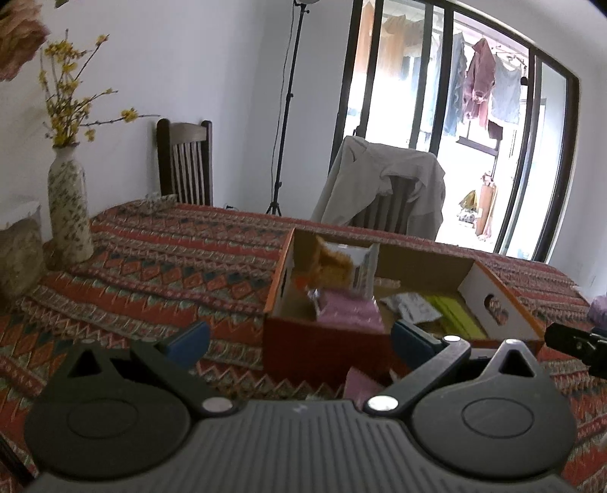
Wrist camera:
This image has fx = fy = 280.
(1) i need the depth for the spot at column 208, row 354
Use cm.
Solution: Estimated at 26.6 cm.
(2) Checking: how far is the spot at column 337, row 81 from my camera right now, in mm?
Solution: Looks like 1699 mm.
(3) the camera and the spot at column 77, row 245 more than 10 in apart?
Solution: Yep.
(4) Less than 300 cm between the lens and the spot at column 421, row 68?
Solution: Yep.
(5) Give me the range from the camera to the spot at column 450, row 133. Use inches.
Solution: Close to 86.1 in.
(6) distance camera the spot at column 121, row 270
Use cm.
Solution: About 36.9 cm.
